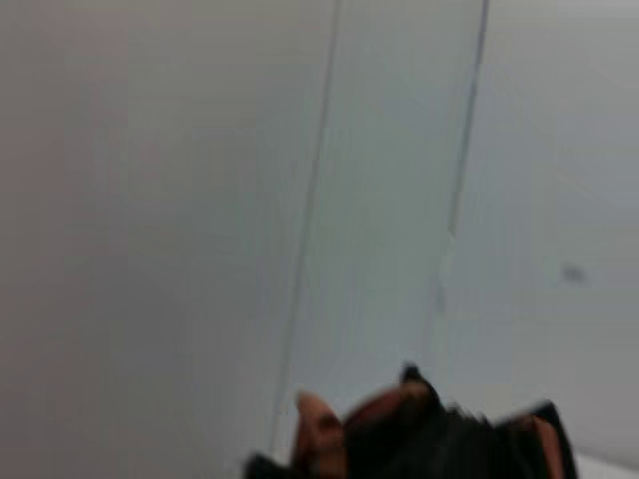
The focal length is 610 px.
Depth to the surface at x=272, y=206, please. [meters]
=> Approximately 0.649 meters.
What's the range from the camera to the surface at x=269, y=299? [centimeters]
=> Approximately 67.0 centimeters.
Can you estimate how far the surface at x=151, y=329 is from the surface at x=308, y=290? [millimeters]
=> Approximately 219 millimeters.
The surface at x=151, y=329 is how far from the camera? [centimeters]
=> Approximately 55.5 centimeters.
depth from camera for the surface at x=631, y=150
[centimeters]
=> Approximately 88.1 centimeters.
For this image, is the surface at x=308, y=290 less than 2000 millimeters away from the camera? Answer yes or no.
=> Yes.
